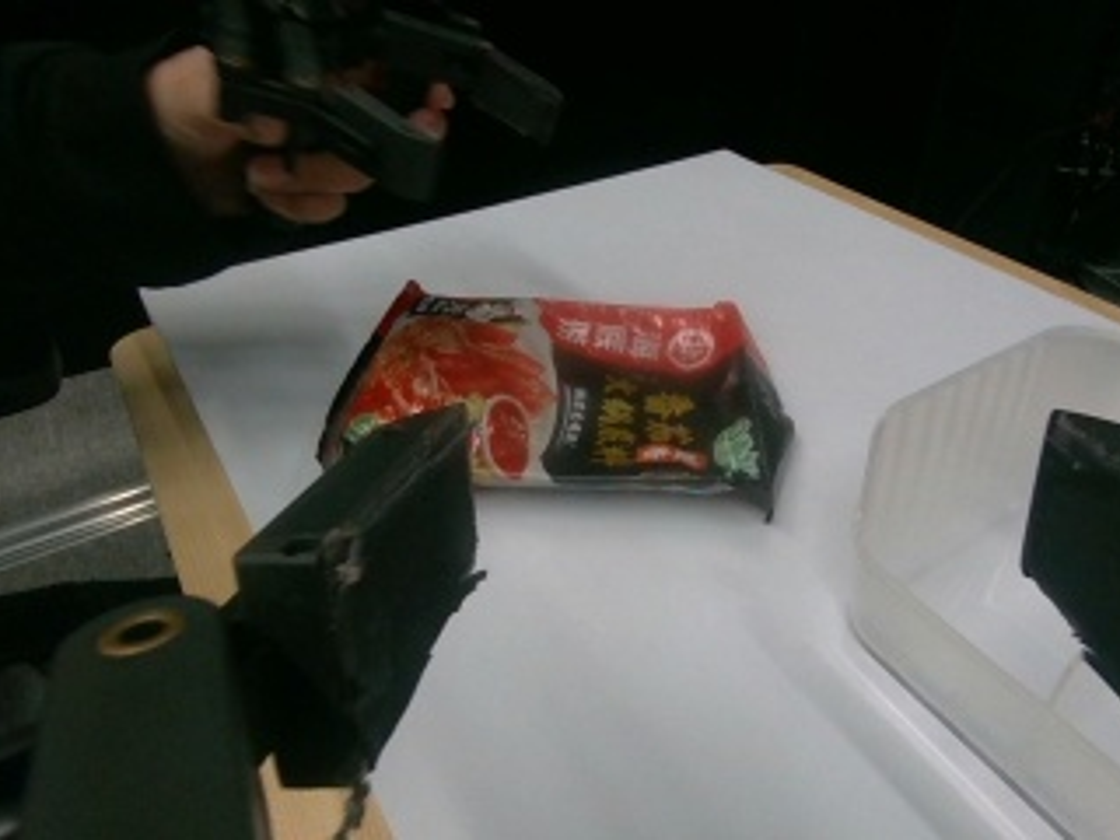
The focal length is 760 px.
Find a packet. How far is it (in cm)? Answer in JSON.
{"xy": [568, 400], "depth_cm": 37.3}
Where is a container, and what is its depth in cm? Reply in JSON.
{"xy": [946, 491], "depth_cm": 31.2}
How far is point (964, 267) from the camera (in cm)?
55.7
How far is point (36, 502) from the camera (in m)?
1.223
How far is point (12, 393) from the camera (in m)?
0.341
